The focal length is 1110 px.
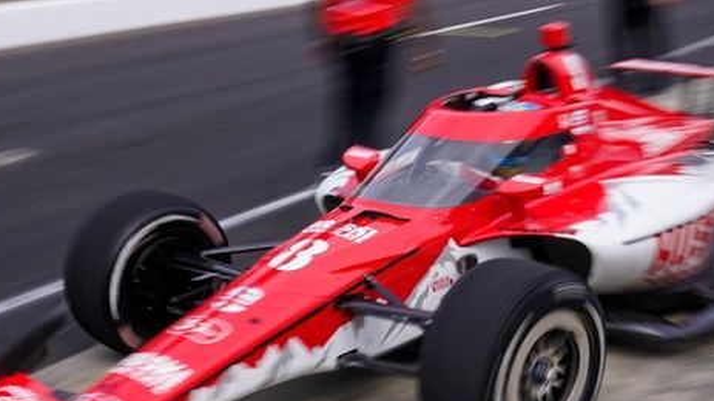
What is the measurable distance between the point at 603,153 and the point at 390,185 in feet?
3.36

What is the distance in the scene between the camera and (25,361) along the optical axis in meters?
4.05

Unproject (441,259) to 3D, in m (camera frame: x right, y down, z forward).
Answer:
(0.32, 0.23, 4.20)

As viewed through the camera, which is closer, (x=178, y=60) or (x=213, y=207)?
(x=213, y=207)

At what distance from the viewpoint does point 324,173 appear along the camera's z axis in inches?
286

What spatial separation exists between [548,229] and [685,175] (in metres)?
1.05

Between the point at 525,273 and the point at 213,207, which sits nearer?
the point at 525,273

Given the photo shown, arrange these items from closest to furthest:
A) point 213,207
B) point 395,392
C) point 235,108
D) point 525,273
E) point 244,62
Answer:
point 525,273 < point 395,392 < point 213,207 < point 235,108 < point 244,62

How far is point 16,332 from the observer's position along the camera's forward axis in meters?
5.17

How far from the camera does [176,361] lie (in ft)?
12.0

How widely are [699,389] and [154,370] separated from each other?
6.49ft

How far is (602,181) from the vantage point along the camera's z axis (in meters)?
4.71

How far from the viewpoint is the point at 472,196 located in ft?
14.4

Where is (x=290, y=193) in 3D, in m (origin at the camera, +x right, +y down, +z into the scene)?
(-0.43, -0.05, 7.22)

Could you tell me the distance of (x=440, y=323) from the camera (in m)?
3.48

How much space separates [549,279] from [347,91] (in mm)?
3957

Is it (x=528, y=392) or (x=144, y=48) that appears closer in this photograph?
(x=528, y=392)

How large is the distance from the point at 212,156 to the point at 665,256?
173 inches

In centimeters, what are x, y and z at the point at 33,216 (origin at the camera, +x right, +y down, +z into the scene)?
(-195, 10, 688)

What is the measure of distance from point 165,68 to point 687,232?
26.7 feet

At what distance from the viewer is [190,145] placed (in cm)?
850

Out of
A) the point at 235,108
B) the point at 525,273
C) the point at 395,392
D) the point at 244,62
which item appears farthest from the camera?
the point at 244,62

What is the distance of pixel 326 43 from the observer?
286 inches
